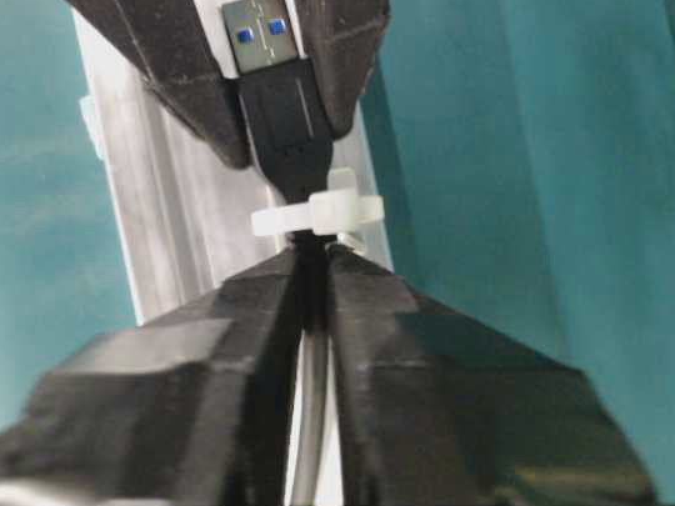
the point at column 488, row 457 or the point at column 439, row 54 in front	the point at column 488, row 457
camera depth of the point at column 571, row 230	21.3 cm
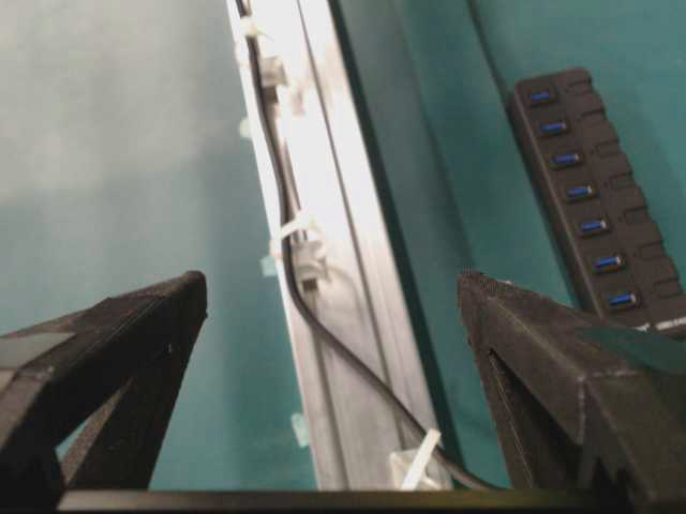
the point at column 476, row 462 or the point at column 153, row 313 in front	the point at column 153, row 313
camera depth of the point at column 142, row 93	43.9 cm
